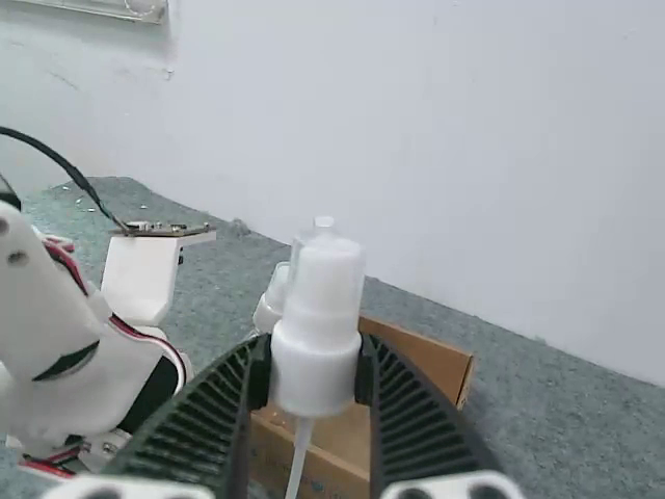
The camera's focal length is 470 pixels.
depth margin the surface at (242, 283) over the surface at (580, 467) - 0.225 metres
depth reading for the surface at (300, 347) - 0.117 metres
depth reading for the surface at (650, 217) - 0.500 metres
camera-to-surface at (327, 360) distance - 0.118 metres
the surface at (451, 81) depth value - 0.552 metres
